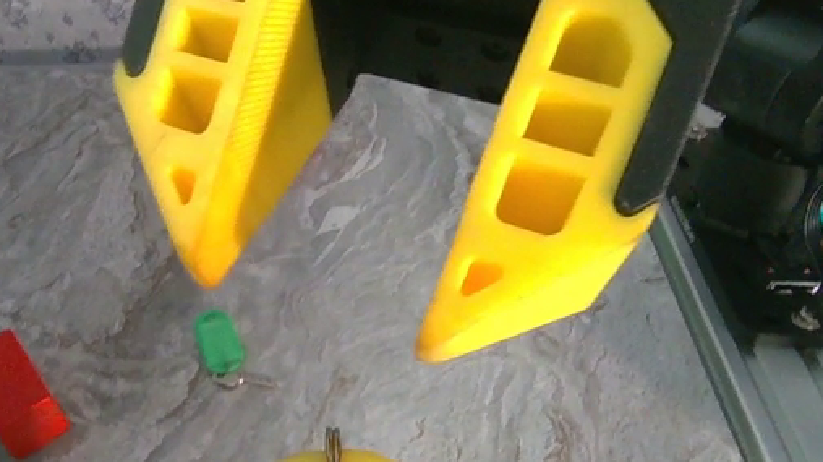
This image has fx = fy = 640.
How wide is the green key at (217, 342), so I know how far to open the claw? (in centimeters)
2.3 centimeters

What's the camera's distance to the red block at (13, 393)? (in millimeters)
313 millimeters

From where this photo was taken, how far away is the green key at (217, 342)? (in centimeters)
36.1 centimeters

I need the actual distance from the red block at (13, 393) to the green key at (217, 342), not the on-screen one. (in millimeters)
107 millimeters

